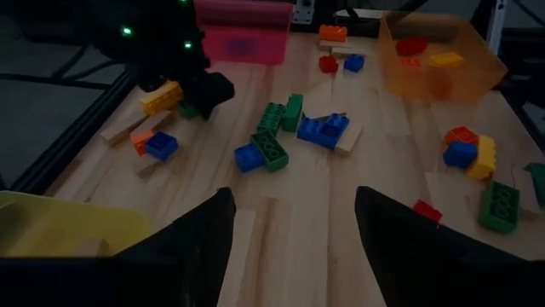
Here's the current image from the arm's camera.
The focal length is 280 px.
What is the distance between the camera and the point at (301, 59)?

61.9 centimeters

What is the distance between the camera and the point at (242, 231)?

34.1 centimeters

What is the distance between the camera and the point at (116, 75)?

208.8 centimeters

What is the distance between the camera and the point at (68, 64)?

218.9 centimeters

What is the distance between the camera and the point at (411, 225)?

7.4 centimeters

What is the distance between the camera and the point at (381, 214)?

8.7 centimeters

